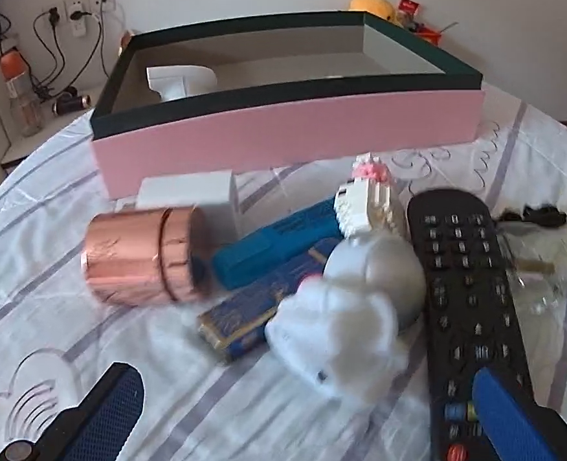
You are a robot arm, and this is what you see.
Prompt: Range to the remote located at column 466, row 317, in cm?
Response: about 15.1 centimetres

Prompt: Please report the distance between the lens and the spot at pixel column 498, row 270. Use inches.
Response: about 6.4 inches

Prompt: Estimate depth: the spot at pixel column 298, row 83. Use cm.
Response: about 23.6 centimetres

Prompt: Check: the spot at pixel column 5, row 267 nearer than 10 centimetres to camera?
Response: no

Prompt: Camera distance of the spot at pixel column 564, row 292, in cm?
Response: about 16.8 centimetres

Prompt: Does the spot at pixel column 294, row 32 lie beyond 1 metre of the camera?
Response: no

